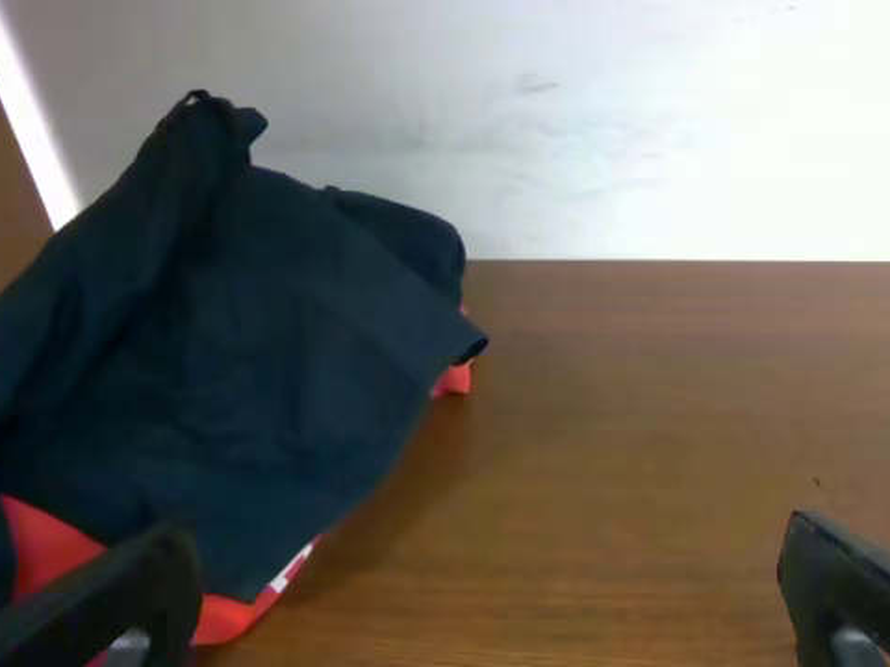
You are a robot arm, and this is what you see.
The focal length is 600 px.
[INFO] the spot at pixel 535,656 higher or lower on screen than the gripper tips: lower
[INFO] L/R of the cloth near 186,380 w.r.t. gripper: left
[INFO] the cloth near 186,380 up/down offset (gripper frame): down: 9 centimetres
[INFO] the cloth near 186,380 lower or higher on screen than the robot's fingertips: higher
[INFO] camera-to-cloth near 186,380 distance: 31 centimetres
